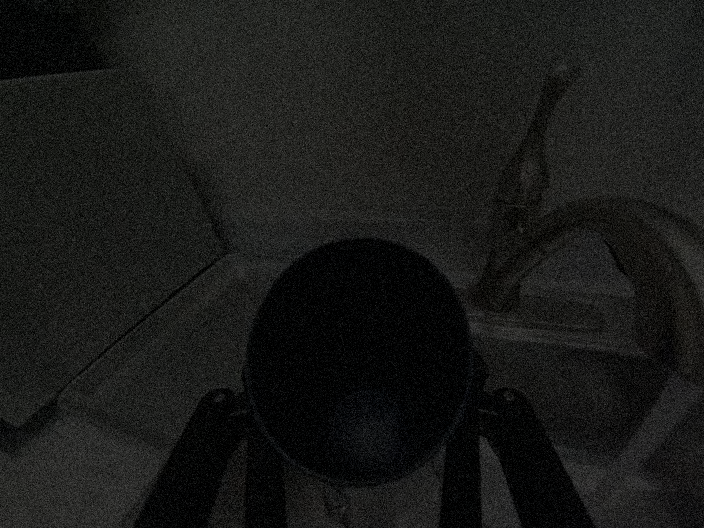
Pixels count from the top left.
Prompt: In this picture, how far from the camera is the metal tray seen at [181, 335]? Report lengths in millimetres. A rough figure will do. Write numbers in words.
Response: three hundred ninety millimetres

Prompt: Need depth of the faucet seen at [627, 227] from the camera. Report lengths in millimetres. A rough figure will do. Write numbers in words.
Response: one hundred thirty-six millimetres

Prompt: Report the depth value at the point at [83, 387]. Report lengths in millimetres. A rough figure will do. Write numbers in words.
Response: three hundred seven millimetres

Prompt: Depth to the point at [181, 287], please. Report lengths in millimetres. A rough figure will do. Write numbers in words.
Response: four hundred thirty-eight millimetres

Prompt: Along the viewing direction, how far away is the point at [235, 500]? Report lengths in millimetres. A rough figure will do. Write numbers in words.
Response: two hundred eighty-four millimetres

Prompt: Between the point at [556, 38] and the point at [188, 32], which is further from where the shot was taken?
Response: the point at [188, 32]

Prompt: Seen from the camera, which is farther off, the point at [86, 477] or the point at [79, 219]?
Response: the point at [79, 219]

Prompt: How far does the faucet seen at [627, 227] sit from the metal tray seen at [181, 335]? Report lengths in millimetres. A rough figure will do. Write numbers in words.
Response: four hundred ninety-five millimetres

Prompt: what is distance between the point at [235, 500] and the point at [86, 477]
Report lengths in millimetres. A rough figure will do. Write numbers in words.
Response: one hundred forty-three millimetres

